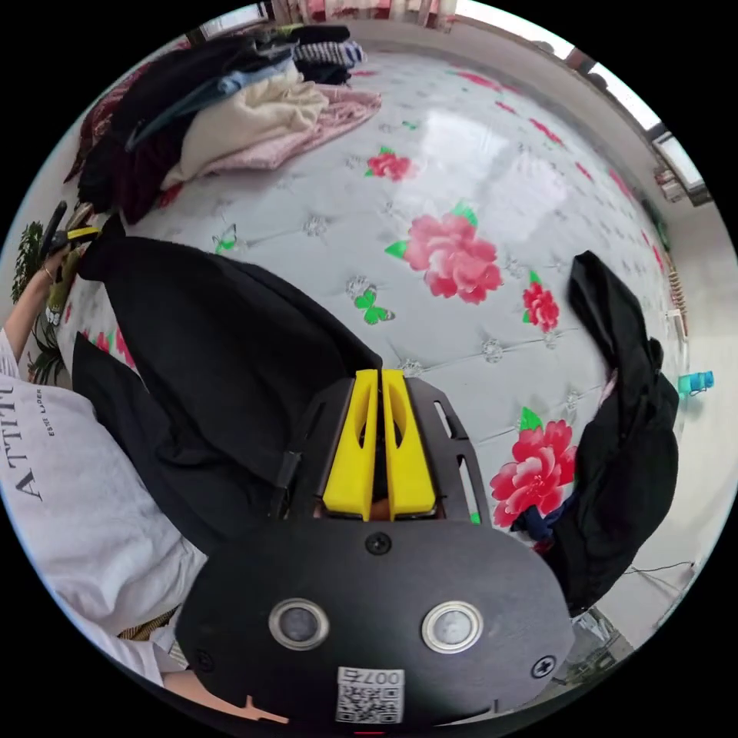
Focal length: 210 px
depth from camera for point column 533, row 228
29.5cm.

how far apart point column 492, row 290 and point column 476, row 386
15.4cm.

What is the distance between the camera and point column 492, row 290?
29.6cm.

Point column 450, row 248 is how far from the camera?
29.2cm.

